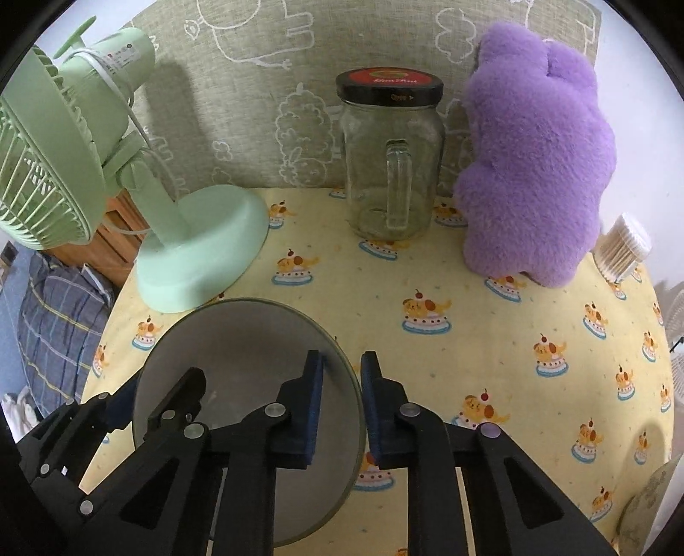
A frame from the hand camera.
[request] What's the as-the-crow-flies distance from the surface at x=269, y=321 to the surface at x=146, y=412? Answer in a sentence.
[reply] As the crow flies, the surface at x=269, y=321 to the surface at x=146, y=412 is 9.2 centimetres.
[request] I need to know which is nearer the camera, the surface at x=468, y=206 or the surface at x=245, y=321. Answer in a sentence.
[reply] When the surface at x=468, y=206 and the surface at x=245, y=321 are compared by distance to the camera, the closer is the surface at x=245, y=321.
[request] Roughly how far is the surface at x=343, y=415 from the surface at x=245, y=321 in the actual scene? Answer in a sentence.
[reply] Measured point to point, the surface at x=343, y=415 and the surface at x=245, y=321 are 7.2 centimetres apart.
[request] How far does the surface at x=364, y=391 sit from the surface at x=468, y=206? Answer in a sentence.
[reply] A string stretched from the surface at x=468, y=206 to the surface at x=364, y=391 would measure 15.3 centimetres.
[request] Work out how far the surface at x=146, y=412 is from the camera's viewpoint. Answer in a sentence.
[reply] The distance between the camera and the surface at x=146, y=412 comes out to 10.6 centimetres.
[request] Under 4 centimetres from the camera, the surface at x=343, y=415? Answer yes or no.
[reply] no
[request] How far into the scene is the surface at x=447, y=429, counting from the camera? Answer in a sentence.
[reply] From the viewpoint of this photo, the surface at x=447, y=429 is 7.3 centimetres away.
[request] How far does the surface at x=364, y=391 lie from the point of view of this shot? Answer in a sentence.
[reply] The estimated depth of the surface at x=364, y=391 from the camera is 9.9 centimetres.
